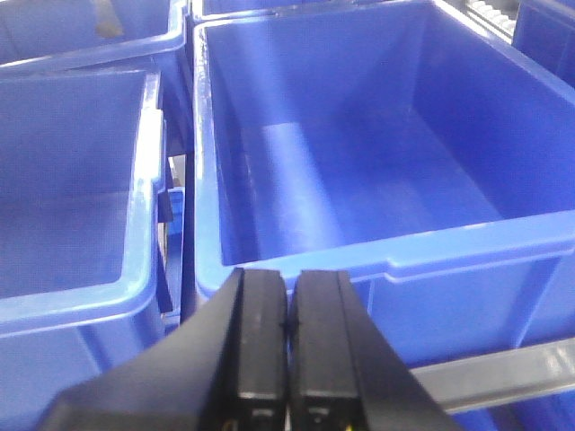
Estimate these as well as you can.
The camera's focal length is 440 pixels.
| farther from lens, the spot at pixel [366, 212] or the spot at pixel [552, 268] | spot at pixel [366, 212] |
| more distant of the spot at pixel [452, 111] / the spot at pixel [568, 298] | spot at pixel [452, 111] |
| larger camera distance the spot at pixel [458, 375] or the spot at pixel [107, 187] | spot at pixel [107, 187] |
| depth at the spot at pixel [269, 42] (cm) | 65.4 |
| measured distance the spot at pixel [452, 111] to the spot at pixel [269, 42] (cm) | 27.8 |
